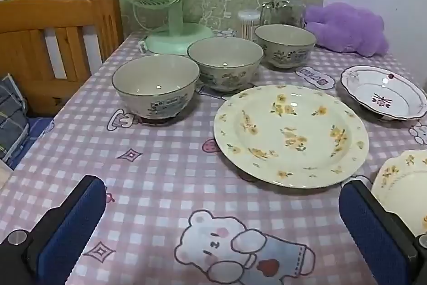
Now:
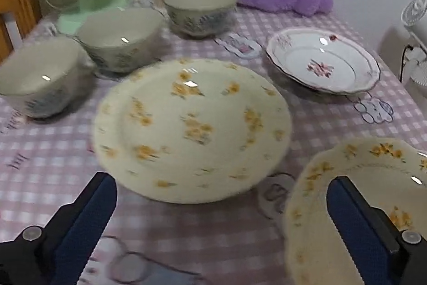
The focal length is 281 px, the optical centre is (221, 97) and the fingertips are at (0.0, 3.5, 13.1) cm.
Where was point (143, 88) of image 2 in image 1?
[250, 104]
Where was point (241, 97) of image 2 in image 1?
[327, 117]
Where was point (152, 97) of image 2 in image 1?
[256, 112]
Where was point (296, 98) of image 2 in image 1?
[366, 122]
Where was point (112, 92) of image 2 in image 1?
[225, 105]
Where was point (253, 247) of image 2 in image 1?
[342, 226]
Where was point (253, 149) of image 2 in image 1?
[342, 154]
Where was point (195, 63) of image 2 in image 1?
[289, 89]
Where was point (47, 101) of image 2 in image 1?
[170, 105]
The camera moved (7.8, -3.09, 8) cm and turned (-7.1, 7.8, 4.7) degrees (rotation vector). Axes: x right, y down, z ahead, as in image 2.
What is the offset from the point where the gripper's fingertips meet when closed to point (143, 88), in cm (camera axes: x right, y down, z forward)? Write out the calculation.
In image 1: (250, 104)
Lens distortion: small
Corrected for the turn = (250, 104) rotated by (7.1, -7.8, -4.7) degrees = (211, 68)
Disparity in x = 211 − 143 = 68 px
Pixels from centre = 211 − 221 = -10 px
Depth = (focal length × move right − pixels from centre × move ahead) / disparity = (281 × 7.8 − (-10) × 8) / 68 = (2191.8 − (-80)) / 68 = 2271.8 / 68 = 33.4 cm
Right of the camera = (x − centre x) × depth / focal length = (143 − 221) × 33.4 / 281 = -9.3 cm
Down from the camera = (y − centre y) × depth / focal length = (88 − 97) × 33.4 / 281 = -1.1 cm
Offset = (right, down, depth) − fingertips = (-9.3, -1.1, 33.4) − (0.0, 3.5, 13.1) = (-9.3, -4.6, 20.3) cm
Is that point where the fingertips would close? no
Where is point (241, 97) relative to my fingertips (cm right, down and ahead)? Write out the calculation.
In image 1: (327, 117)
Lens distortion: too large to triangulate
Depth by eye ≈ 33.2 cm
Right of the camera = (x − centre x) × depth / focal length = (241 − 221) × 33.2 / 281 = 2.4 cm
Down from the camera = (y − centre y) × depth / focal length = (97 − 97) × 33.2 / 281 = 0.0 cm
Offset = (right, down, depth) − fingertips = (2.4, 0.0, 33.2) − (0.0, 3.5, 13.1) = (2.4, -3.5, 20.1) cm
Is that point where the fingertips would close? no
